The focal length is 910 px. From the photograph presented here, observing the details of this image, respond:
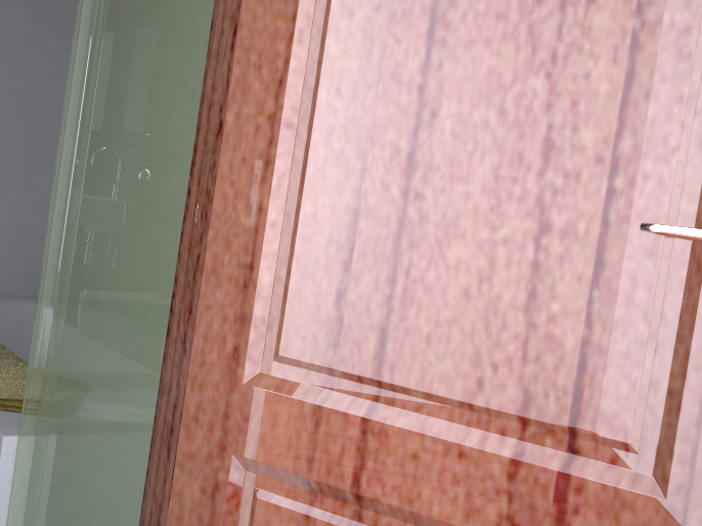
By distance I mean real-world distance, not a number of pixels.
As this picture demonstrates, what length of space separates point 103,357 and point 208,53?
706mm

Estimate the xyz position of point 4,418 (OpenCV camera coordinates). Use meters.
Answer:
(-0.81, 0.36, 2.12)

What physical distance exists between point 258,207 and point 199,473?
35 cm

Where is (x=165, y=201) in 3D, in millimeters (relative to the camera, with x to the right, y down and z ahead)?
(-327, -109, 1593)

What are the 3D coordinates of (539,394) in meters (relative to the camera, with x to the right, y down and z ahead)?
(0.20, 0.14, 0.96)

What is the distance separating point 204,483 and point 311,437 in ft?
0.56

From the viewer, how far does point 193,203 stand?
4.05 ft

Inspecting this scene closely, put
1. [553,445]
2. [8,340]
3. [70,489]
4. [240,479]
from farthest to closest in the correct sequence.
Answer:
[8,340]
[70,489]
[240,479]
[553,445]

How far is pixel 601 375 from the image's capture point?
3.07 ft

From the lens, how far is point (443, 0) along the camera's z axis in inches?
40.0

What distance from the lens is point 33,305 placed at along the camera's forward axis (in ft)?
11.8

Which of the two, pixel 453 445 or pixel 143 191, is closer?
pixel 453 445

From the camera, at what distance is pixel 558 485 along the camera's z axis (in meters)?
0.95

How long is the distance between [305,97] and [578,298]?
41 centimetres

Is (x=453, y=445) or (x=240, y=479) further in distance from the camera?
(x=240, y=479)

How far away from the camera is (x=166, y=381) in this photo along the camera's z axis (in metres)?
1.26

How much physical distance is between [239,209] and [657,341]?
52 centimetres

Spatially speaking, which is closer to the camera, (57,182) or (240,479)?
(240,479)

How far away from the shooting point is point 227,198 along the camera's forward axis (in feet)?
3.75

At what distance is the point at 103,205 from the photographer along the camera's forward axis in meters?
1.81

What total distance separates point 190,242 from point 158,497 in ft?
1.16

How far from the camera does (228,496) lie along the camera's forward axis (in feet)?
3.74

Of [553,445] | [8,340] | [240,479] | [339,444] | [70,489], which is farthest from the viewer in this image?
[8,340]
